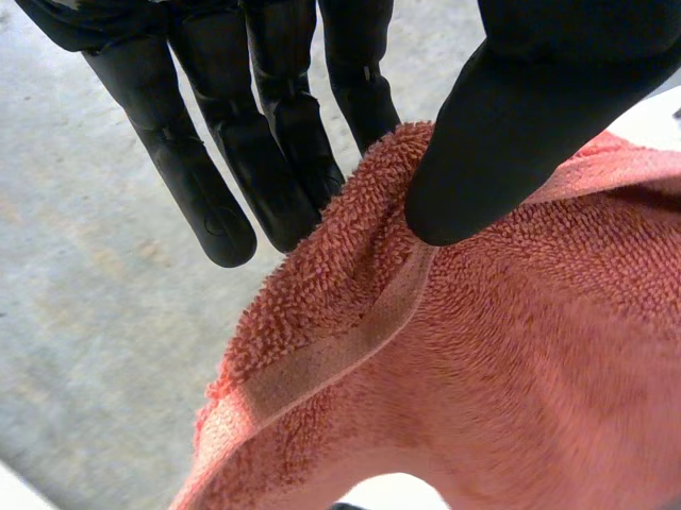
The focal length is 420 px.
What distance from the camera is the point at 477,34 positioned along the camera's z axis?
80.4 centimetres

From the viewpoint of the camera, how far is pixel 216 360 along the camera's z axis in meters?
0.630

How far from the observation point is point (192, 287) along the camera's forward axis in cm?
62.6

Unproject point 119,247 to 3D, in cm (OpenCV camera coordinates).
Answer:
(-32.0, -1.7, 60.0)

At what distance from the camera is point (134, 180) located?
2.001ft

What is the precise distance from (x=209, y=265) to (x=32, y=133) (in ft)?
0.976

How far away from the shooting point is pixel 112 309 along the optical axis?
592 millimetres

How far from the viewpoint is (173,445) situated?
0.607 metres

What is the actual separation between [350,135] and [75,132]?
414mm

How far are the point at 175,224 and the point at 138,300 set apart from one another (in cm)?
12.2

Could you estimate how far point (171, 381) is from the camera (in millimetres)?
610

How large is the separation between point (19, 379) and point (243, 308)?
306 mm

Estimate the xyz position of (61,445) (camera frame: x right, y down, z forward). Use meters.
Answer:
(-0.383, 0.256, 0.566)

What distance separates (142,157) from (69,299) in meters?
0.225

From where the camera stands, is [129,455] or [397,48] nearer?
[129,455]

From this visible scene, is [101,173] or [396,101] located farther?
[396,101]

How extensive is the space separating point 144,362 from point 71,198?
0.255m

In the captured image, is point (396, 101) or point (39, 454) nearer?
point (39, 454)

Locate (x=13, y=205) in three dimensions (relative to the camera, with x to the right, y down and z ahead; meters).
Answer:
(-0.446, -0.072, 0.562)

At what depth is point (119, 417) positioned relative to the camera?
588 mm

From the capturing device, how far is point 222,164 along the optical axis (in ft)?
2.125
